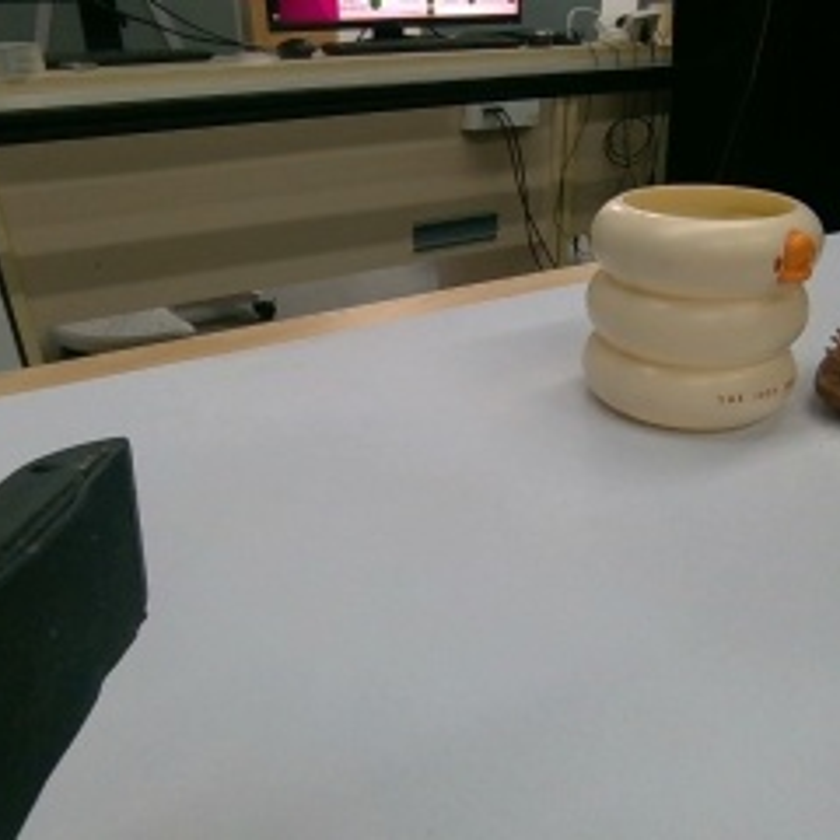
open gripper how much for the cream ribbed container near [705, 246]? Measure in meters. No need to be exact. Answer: approx. 0.10 meters
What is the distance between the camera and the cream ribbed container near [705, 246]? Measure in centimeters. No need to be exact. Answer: approx. 32 centimeters
